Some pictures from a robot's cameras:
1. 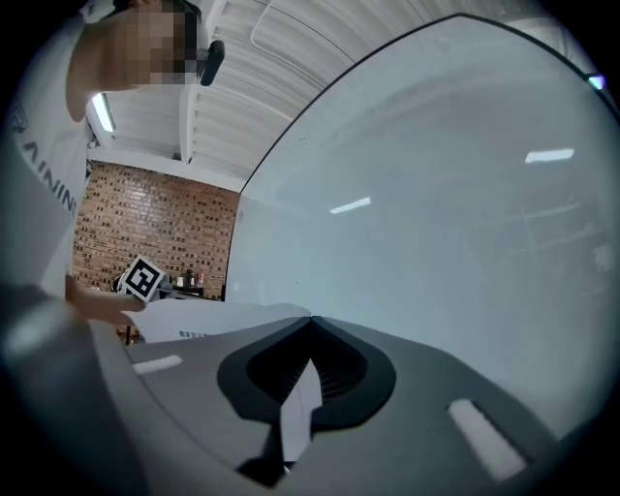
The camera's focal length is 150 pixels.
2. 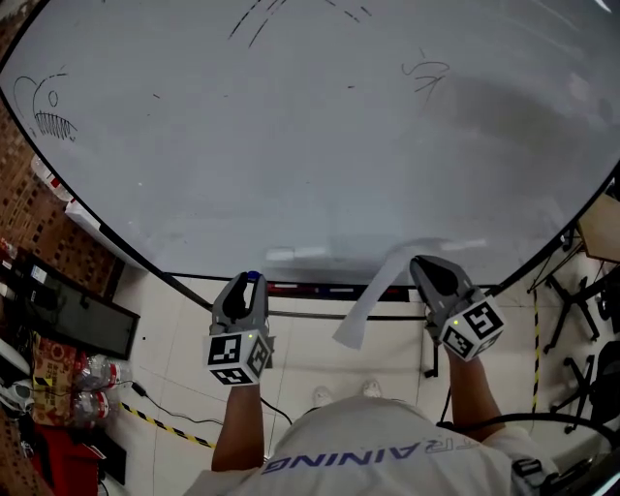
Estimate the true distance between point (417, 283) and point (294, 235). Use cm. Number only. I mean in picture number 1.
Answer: 21.4
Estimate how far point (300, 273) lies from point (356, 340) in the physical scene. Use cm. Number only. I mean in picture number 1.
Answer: 18.5
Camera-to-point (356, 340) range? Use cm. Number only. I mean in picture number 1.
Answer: 6.9
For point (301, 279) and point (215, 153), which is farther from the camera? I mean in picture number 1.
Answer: point (215, 153)
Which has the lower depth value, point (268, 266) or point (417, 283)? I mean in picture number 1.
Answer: point (417, 283)
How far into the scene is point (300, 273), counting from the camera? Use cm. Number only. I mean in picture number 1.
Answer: 24.9
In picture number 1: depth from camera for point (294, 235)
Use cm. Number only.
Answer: 27.7
